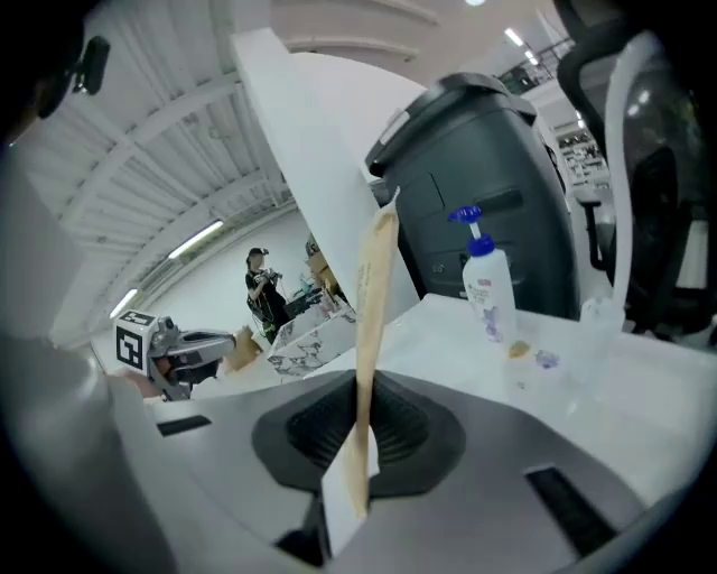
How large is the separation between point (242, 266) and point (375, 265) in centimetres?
442.1

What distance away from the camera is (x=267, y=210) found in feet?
11.348

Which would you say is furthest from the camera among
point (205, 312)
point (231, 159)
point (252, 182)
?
point (205, 312)

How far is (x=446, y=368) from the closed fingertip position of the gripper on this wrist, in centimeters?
27.0

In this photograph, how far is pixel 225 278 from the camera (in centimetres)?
338.4

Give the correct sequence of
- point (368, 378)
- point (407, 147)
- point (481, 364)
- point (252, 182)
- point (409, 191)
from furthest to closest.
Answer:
point (252, 182) → point (409, 191) → point (407, 147) → point (481, 364) → point (368, 378)

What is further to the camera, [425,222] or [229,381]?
[229,381]

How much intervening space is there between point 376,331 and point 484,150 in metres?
0.480

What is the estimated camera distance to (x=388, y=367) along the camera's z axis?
1.192 feet

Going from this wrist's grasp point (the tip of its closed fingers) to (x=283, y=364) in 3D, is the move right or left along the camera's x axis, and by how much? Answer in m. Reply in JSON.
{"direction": "left", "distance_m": 0.339}

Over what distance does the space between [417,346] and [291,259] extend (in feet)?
12.902

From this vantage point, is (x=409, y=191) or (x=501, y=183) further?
(x=409, y=191)

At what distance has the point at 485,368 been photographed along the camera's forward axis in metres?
0.241

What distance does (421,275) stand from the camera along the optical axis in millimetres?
685

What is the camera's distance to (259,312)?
6.584 ft

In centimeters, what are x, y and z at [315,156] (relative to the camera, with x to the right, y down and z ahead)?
(-16.3, -46.8, 50.7)

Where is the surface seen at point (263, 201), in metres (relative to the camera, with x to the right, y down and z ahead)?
(-2.062, -1.824, 3.085)

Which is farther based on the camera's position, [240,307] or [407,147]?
[240,307]

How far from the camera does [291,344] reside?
0.694 meters

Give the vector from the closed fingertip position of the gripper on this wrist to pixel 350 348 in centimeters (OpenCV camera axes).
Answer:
(-4.4, 23.9, 67.3)

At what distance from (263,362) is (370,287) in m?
3.548

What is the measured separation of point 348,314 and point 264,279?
1.645 meters

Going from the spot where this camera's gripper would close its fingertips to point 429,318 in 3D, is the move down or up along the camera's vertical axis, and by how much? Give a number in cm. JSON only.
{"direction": "down", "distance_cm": 3.5}

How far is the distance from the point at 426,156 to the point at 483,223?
0.248 metres

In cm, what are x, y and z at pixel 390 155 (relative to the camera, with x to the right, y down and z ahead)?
(9.8, -43.5, 47.2)

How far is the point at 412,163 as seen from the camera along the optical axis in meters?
0.442

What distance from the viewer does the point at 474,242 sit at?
0.214 m
